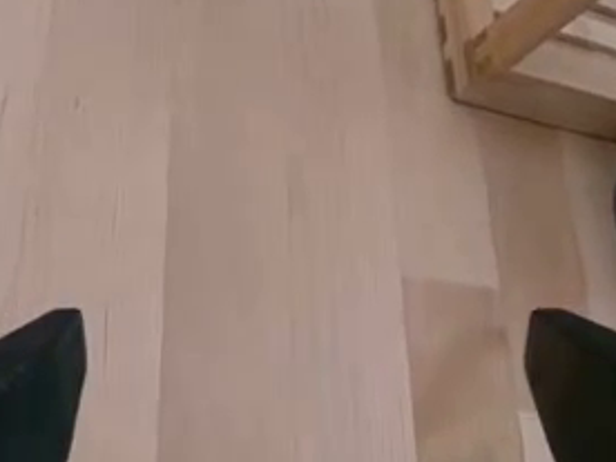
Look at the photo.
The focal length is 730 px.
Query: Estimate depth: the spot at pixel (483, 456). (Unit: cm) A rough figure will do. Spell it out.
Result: Twenty-six centimetres
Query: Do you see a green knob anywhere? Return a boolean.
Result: False
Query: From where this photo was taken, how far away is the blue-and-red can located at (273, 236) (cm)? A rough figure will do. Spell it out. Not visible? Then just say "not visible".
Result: not visible
